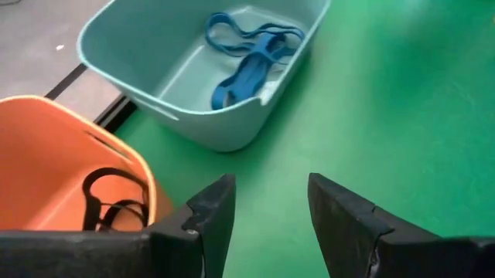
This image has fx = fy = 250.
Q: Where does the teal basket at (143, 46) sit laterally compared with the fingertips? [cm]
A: Left: 13.7 cm
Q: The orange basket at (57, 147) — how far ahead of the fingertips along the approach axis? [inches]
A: 5.4 in
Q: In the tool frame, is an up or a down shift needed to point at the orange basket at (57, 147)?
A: Down
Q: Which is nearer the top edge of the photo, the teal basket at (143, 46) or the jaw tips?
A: The teal basket at (143, 46)
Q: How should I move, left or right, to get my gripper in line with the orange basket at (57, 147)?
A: Left
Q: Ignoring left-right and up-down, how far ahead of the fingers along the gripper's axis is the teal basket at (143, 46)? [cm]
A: 21.8 cm
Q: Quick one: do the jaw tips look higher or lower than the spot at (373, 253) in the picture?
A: Higher
